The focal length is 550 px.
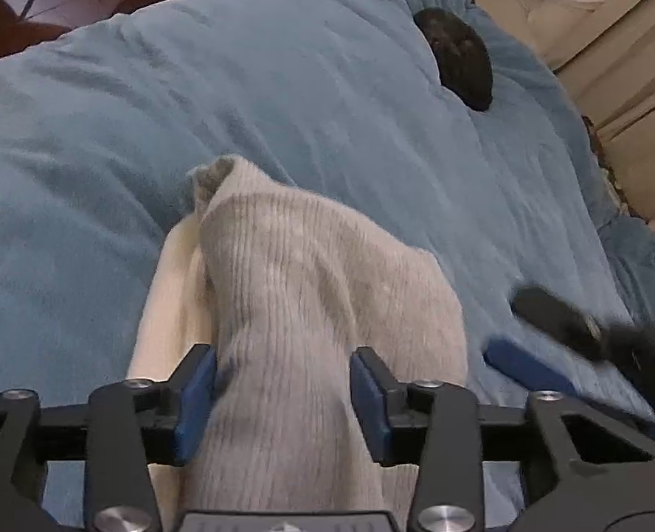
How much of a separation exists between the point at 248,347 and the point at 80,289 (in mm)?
100

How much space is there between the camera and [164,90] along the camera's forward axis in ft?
1.268

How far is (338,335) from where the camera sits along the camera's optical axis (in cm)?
17.4

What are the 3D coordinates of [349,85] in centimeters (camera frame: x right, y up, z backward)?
(2.6, 19.7, -58.7)

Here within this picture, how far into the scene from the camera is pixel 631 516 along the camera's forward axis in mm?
60

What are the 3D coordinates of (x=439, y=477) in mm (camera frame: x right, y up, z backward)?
(17, -31, -75)

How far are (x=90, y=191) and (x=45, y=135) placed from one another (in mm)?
54

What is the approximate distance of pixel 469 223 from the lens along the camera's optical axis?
0.664 metres

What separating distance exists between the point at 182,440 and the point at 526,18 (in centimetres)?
192.8

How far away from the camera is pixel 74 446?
89mm

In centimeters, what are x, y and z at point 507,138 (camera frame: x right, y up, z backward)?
(38.7, 26.8, -112.2)

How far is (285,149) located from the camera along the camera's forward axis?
0.420 metres

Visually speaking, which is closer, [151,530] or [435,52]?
[151,530]

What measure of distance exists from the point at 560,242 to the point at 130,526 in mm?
922

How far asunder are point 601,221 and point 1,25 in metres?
1.855

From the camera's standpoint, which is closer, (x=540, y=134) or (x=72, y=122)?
(x=72, y=122)

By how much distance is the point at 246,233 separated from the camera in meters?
0.181

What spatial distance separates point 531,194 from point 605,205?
91.0cm

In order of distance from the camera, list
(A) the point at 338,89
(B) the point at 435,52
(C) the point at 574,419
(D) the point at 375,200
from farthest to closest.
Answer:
(B) the point at 435,52, (A) the point at 338,89, (D) the point at 375,200, (C) the point at 574,419

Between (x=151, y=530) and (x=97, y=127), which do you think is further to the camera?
(x=97, y=127)

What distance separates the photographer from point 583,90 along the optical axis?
5.729ft

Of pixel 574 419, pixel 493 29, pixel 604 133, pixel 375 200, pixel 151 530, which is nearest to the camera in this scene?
pixel 151 530

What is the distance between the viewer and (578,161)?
1567 mm
